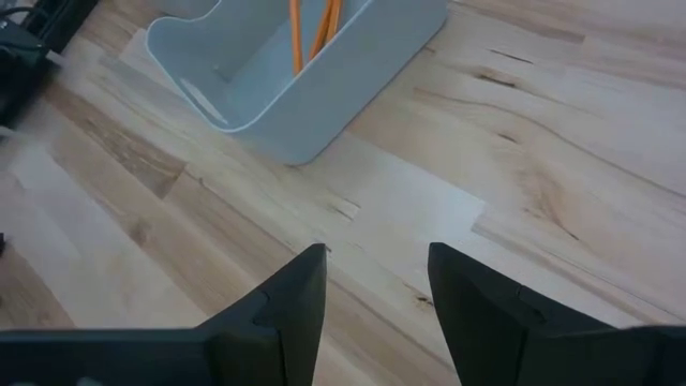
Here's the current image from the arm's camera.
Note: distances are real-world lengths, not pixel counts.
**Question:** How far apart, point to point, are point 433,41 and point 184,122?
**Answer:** 9.2 inches

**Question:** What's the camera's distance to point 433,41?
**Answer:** 10.5 inches

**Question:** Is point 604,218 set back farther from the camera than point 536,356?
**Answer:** yes

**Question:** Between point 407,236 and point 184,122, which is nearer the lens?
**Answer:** point 407,236

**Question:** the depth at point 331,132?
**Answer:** 10.1 inches

